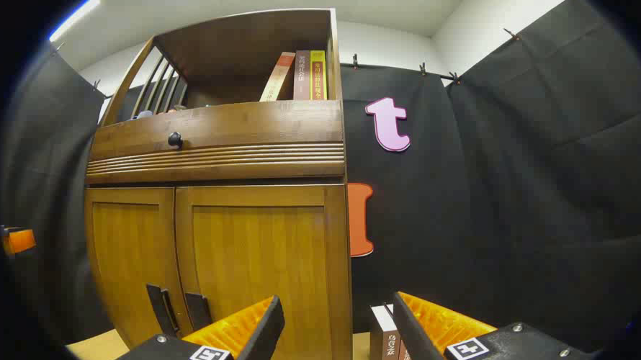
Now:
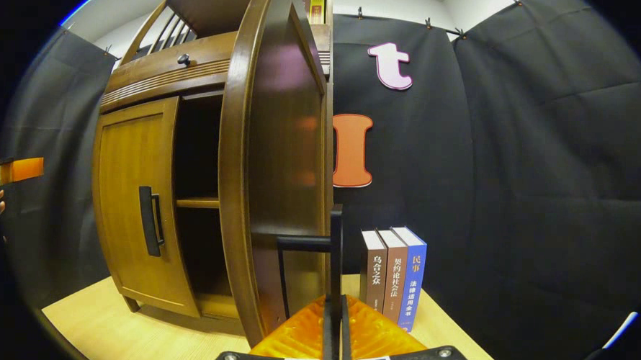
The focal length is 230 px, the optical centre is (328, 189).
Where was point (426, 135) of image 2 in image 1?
[425, 196]
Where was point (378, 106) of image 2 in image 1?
[377, 172]
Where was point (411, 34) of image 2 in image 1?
[407, 84]
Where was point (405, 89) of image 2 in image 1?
[404, 150]
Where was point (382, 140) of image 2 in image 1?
[382, 208]
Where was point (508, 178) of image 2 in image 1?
[508, 233]
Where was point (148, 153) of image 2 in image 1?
[147, 247]
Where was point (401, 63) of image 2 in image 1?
[398, 121]
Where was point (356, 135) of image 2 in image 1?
[357, 205]
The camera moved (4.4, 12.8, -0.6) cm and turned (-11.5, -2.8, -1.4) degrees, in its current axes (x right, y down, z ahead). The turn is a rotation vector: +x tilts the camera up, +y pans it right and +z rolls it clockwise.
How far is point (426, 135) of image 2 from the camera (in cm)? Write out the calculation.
Match in image 1: (425, 196)
Lens distortion: too large to triangulate
Estimated depth ~ 90.6 cm
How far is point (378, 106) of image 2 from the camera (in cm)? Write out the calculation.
Match in image 1: (377, 172)
Lens distortion: too large to triangulate
Estimated depth ~ 90.6 cm
